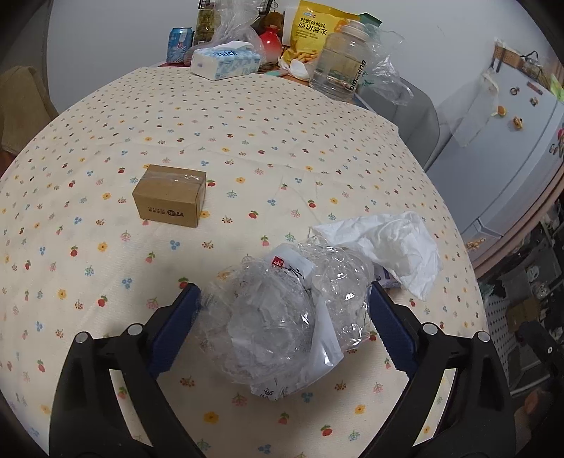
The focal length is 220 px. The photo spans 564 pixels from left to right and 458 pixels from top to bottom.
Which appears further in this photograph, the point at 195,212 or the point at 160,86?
the point at 160,86

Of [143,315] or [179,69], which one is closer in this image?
[143,315]

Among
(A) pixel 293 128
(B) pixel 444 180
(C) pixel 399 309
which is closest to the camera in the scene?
(C) pixel 399 309

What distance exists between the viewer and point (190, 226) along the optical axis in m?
0.14

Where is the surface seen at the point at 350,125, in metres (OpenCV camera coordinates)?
(0.131, -0.190, 0.365)

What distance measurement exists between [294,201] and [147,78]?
0.44 meters

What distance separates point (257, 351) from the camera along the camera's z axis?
0.09m

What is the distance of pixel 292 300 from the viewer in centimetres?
10.1

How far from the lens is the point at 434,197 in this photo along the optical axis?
0.967 ft

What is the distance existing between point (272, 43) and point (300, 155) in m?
0.55

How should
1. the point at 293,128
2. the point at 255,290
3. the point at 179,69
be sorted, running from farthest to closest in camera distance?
the point at 179,69 → the point at 293,128 → the point at 255,290

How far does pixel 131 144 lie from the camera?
17.7cm

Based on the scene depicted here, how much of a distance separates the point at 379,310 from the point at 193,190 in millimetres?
128

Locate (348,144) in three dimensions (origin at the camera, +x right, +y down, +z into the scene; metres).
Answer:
(0.102, -0.124, 0.303)

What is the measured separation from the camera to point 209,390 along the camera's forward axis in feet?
0.28

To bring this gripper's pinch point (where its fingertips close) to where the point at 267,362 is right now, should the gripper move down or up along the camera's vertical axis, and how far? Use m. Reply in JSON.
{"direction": "down", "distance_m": 0.030}

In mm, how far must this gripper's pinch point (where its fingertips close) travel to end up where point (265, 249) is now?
29

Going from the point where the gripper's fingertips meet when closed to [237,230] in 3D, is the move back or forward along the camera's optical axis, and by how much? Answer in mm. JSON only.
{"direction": "forward", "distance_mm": 23}

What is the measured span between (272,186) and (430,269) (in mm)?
150

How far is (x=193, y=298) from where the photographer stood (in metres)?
0.10

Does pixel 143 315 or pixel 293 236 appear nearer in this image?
pixel 143 315

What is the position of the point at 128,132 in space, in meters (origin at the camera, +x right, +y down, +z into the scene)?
(-0.180, -0.110, 0.189)

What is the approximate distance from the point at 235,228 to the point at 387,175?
0.23 m

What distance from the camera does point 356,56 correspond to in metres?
0.37

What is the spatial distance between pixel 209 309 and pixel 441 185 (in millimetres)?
1373

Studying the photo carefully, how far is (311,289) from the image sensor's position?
0.346ft

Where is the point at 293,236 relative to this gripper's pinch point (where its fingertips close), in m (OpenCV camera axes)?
(0.009, -0.027, 0.033)
